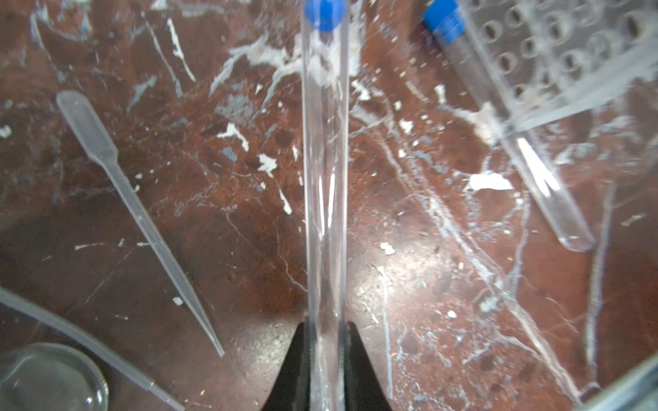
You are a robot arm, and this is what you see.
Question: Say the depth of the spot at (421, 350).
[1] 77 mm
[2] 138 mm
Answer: [2]

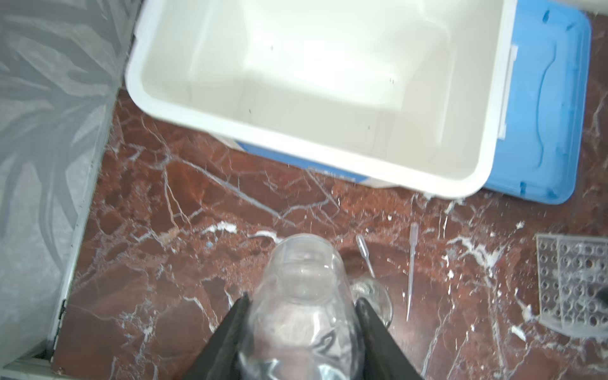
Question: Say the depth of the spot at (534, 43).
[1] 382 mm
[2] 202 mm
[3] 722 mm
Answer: [1]

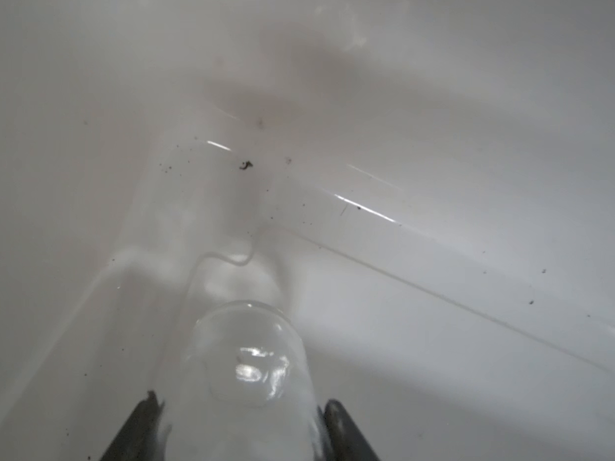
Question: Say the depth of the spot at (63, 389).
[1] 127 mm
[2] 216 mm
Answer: [1]

